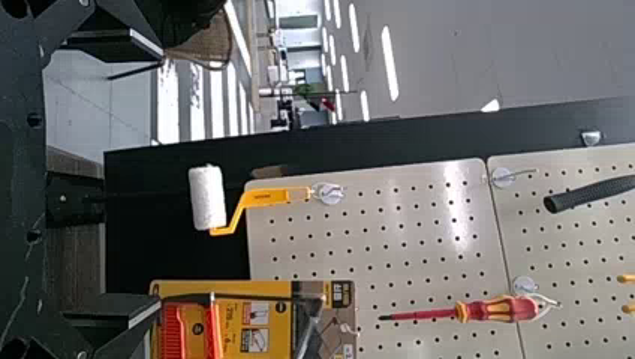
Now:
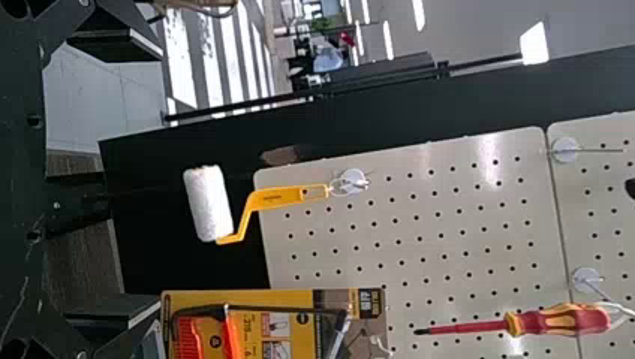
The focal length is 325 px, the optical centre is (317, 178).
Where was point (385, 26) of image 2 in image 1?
[363, 95]
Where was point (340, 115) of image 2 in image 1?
[322, 143]
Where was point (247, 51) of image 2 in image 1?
[233, 106]
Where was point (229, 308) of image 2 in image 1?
[215, 296]
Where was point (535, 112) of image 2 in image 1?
[479, 150]
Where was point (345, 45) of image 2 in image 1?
[325, 109]
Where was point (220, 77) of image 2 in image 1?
[205, 127]
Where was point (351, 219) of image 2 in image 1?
[327, 226]
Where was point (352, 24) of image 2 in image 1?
[333, 91]
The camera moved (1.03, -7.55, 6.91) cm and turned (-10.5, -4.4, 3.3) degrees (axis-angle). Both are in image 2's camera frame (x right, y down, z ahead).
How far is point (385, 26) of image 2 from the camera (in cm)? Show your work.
Same point in image 1: (363, 95)
Lens distortion: small
Without the rotation = (363, 95) rotated by (10.5, 4.4, -3.3) degrees = (386, 22)
Shift in y = 22 - 26 = -4 px, too small to triangulate
Depth by eye ≈ 483.3 cm
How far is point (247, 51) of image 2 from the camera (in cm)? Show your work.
Same point in image 1: (233, 106)
Lens distortion: small
Without the rotation = (233, 106) rotated by (10.5, 4.4, -3.3) degrees = (249, 47)
Shift in y = 47 - 51 = -4 px, too small to triangulate
Depth by eye ≈ 464.6 cm
